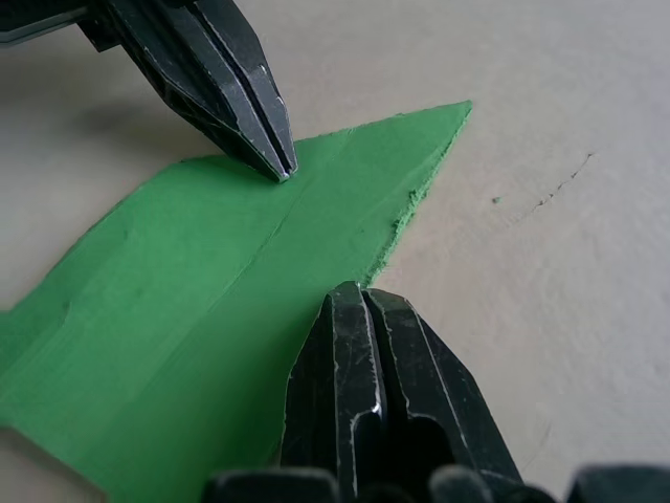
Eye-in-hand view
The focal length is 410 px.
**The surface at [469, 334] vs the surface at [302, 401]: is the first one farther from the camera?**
Yes

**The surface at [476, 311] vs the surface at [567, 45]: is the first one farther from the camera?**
No

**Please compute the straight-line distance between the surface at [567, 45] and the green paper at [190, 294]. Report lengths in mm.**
162

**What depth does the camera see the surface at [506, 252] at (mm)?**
111

